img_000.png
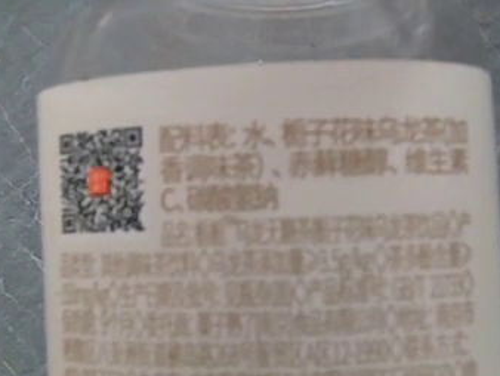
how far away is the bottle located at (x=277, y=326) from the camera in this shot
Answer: Judging by eye, the bottle located at (x=277, y=326) is 1.9 inches from the camera.
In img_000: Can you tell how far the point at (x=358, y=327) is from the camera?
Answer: The z-distance from the camera to the point at (x=358, y=327) is 1.9 inches.
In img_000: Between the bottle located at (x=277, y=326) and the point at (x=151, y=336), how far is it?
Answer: The segment joining the point at (x=151, y=336) and the bottle located at (x=277, y=326) has a length of 0.4 inches.
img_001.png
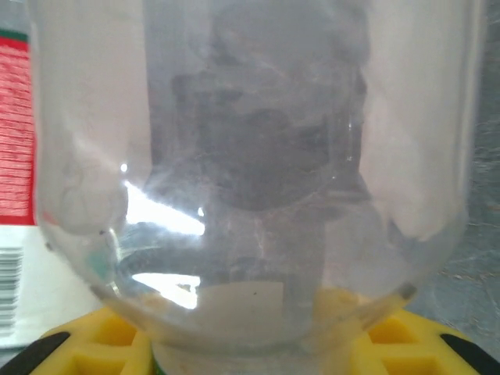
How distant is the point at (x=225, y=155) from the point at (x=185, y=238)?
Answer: The point at (x=225, y=155) lies at a distance from the point at (x=185, y=238) of about 1.7 inches.
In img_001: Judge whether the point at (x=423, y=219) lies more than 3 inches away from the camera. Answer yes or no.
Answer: yes
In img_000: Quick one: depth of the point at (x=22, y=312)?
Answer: Judging by eye, the point at (x=22, y=312) is 5.1 inches from the camera.
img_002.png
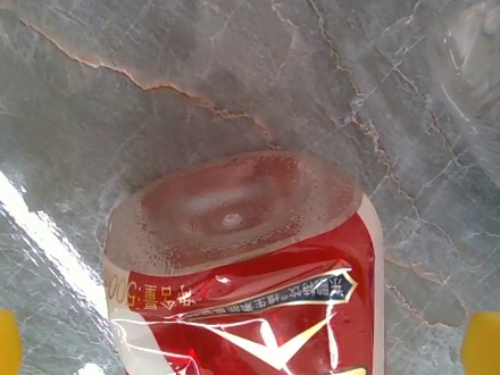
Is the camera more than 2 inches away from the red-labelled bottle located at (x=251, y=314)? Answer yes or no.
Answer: yes
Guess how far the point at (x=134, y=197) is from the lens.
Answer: The estimated depth of the point at (x=134, y=197) from the camera is 5.6 inches.
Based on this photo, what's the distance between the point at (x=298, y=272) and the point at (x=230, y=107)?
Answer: Measured in 3D, the distance from the point at (x=298, y=272) to the point at (x=230, y=107) is 2.5 inches.
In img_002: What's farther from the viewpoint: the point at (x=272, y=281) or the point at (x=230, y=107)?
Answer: From the camera's viewpoint, the farther of the point at (x=272, y=281) and the point at (x=230, y=107) is the point at (x=230, y=107).
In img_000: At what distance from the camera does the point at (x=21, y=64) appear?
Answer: Along the camera's viewing axis, the point at (x=21, y=64) is 5.3 inches out.
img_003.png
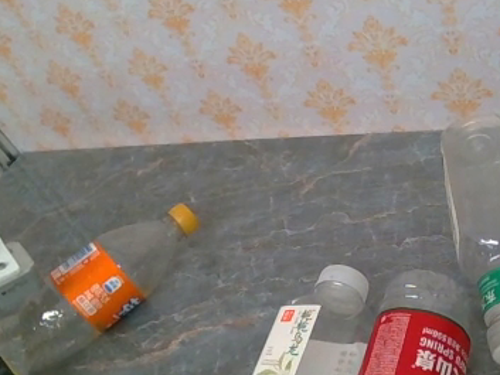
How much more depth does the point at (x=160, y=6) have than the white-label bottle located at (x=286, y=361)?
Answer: The point at (x=160, y=6) is more remote from the camera than the white-label bottle located at (x=286, y=361) by 9.9 inches.
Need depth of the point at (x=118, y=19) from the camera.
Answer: In this image, the depth of the point at (x=118, y=19) is roughly 25.7 inches.
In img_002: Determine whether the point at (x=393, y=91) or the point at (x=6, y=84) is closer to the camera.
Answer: Of the point at (x=393, y=91) and the point at (x=6, y=84), the camera is closer to the point at (x=6, y=84).
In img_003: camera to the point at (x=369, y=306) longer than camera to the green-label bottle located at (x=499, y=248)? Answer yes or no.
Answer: yes
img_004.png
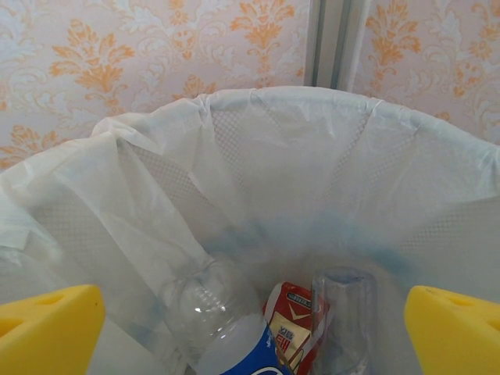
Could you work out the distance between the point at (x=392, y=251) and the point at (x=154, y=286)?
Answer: A straight line from the point at (x=392, y=251) to the point at (x=154, y=286) would be 6.8 inches long.
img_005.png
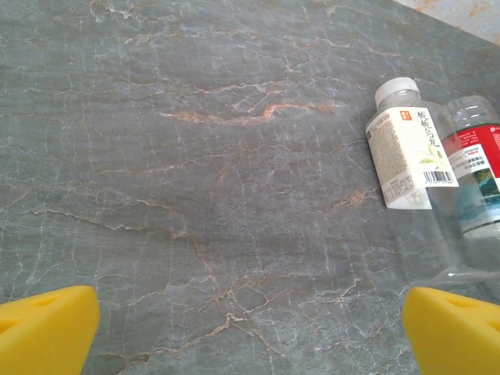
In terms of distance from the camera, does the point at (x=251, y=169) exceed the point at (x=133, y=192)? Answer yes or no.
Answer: yes
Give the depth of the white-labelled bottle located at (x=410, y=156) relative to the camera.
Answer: From the viewpoint of this photo, the white-labelled bottle located at (x=410, y=156) is 10.0 inches away.
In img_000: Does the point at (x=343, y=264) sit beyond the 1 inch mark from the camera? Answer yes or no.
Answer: yes
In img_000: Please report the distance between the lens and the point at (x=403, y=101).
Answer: Measured from the camera, the point at (x=403, y=101) is 2.0 inches away.
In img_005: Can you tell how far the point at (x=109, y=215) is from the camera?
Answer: In camera coordinates, the point at (x=109, y=215) has a depth of 8.3 inches.
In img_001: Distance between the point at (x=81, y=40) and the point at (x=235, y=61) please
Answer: The point at (x=235, y=61) lies at a distance from the point at (x=81, y=40) of about 2.9 inches.
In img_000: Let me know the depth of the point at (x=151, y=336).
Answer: From the lens, the point at (x=151, y=336) is about 2.0 inches away.
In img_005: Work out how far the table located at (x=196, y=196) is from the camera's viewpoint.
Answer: The table located at (x=196, y=196) is at a depth of 9.2 inches.
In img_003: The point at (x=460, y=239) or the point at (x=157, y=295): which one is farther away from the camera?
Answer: Between the point at (x=460, y=239) and the point at (x=157, y=295), the one lying at greater depth is the point at (x=157, y=295).
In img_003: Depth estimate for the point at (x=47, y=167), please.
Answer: The estimated depth of the point at (x=47, y=167) from the camera is 32.5 inches.
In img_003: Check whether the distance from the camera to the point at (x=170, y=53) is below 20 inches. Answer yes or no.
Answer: no
